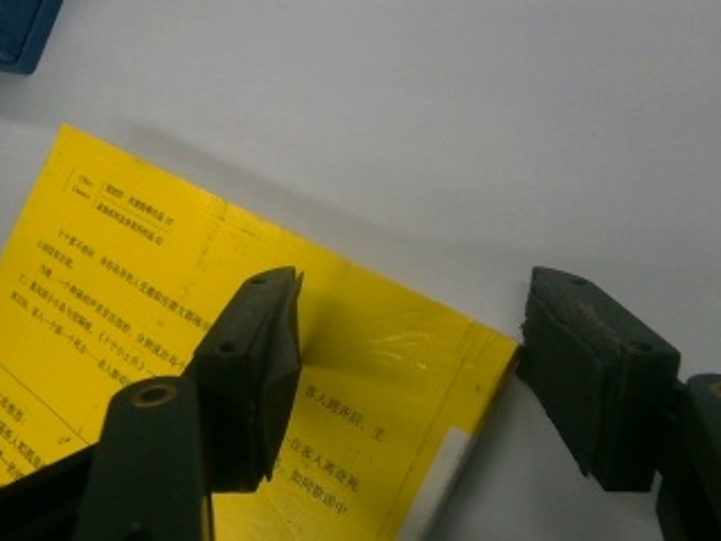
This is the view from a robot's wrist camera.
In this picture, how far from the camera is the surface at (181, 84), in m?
0.165m
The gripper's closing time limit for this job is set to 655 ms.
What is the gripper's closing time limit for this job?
The closing time limit is 655 ms.
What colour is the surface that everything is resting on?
The surface is a pale grey or white.
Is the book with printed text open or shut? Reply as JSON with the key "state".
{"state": "shut"}
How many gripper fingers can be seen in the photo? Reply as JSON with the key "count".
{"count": 2}
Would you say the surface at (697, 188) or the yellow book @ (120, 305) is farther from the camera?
The yellow book @ (120, 305)
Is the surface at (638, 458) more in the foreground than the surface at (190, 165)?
Yes
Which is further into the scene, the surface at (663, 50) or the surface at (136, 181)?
The surface at (136, 181)
